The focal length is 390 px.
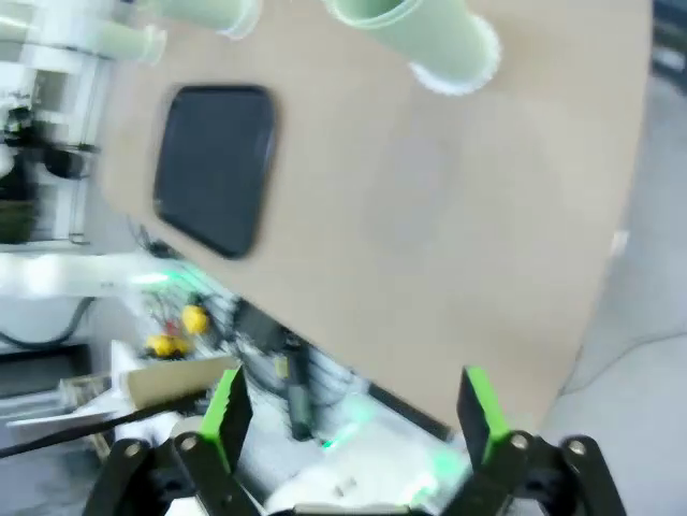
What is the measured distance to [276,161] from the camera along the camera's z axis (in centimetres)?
51.0

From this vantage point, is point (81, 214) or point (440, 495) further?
point (81, 214)

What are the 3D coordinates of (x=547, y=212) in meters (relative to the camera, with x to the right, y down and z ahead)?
(0.183, -0.051, 0.314)

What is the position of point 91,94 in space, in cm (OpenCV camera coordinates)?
(-263.7, -181.6, 313.1)

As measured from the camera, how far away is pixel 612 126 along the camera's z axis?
267 millimetres

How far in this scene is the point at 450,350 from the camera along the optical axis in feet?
1.252

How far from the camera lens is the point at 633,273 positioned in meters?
0.864

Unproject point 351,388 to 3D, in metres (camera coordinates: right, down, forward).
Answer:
(0.011, 0.204, 0.640)

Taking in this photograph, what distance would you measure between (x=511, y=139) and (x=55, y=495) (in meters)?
3.817

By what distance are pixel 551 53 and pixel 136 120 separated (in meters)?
0.872

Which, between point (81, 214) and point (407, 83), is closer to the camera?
point (407, 83)

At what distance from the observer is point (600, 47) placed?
10.20 inches

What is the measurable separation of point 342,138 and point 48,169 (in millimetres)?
3841

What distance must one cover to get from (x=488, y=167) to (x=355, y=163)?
0.156 metres

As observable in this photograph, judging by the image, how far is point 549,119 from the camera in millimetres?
302

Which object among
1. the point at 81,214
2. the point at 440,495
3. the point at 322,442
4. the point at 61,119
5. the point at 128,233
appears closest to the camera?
the point at 440,495

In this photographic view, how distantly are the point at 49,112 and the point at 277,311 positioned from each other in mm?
4038

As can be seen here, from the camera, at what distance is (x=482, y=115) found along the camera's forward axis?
0.340 m

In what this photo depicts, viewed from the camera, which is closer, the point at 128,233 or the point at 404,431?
the point at 404,431

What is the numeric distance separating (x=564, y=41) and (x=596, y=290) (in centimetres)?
23.5

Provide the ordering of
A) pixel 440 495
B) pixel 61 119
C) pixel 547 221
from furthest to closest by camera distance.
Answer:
1. pixel 61 119
2. pixel 440 495
3. pixel 547 221

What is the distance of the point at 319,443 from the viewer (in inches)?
25.87

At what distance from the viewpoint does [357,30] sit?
0.411 meters
